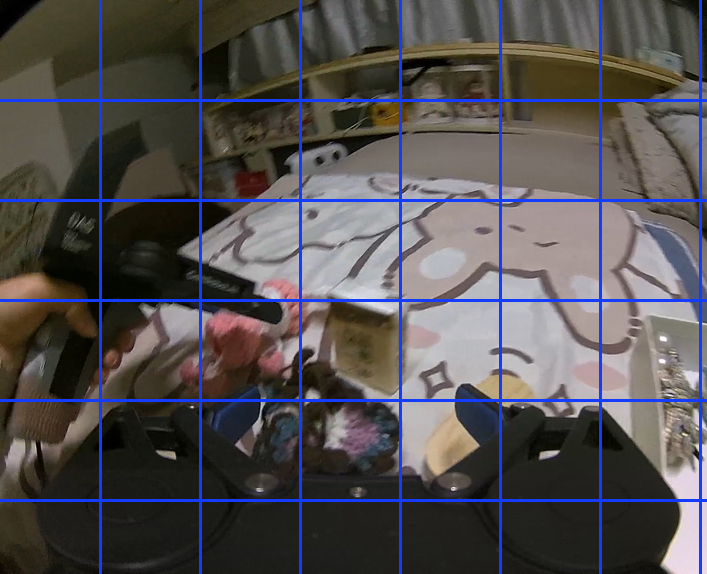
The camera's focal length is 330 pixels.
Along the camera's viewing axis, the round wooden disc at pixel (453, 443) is 0.18 meters out.
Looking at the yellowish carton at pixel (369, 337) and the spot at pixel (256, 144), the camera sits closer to the yellowish carton at pixel (369, 337).
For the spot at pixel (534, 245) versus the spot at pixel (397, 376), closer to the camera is the spot at pixel (397, 376).
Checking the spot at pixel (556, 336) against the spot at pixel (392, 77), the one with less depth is the spot at pixel (556, 336).
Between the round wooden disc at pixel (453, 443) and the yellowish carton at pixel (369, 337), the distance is 0.09 meters.
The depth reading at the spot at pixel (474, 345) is 0.26 meters.
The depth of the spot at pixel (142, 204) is 1.07 meters.
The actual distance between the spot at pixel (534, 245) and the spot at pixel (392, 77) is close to 1.15 meters.
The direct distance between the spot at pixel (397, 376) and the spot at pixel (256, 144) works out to 1.52 meters.
